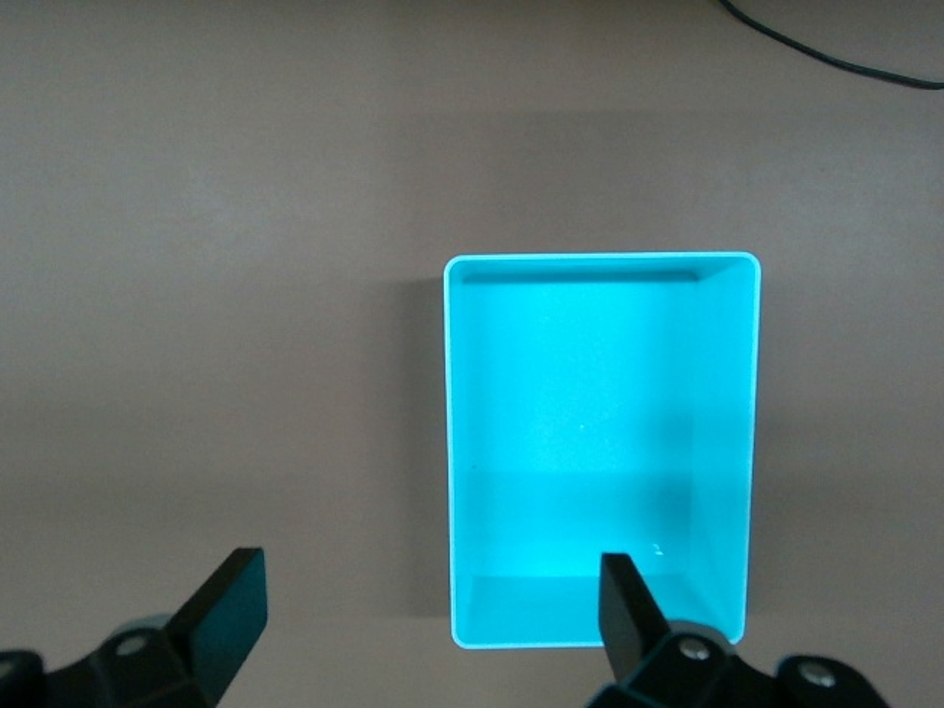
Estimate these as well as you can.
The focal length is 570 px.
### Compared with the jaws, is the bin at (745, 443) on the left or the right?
right

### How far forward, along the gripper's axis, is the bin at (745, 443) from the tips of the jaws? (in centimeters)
28.2

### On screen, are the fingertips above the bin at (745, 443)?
no

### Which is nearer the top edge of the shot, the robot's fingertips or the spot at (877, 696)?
the robot's fingertips

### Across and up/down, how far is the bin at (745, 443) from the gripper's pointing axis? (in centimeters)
22.8 right; 4.2 down

